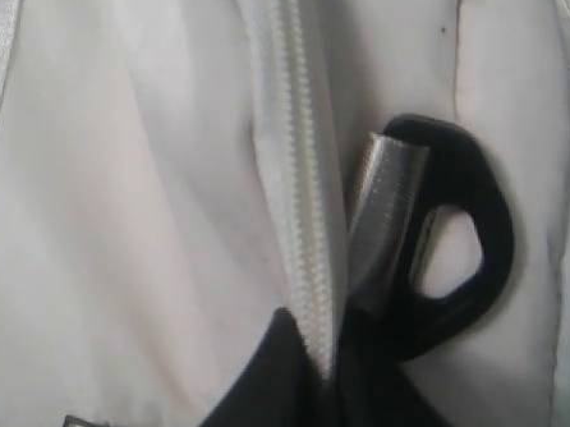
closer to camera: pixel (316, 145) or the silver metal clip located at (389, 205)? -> Pixel (316, 145).
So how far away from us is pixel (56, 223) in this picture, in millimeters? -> Approximately 233 millimeters.
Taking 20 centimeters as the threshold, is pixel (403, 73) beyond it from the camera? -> No.
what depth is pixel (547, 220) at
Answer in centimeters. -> Approximately 14 centimeters.
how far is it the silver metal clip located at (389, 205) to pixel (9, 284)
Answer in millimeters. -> Approximately 161 millimeters.
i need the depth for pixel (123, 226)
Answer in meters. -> Approximately 0.23 meters.
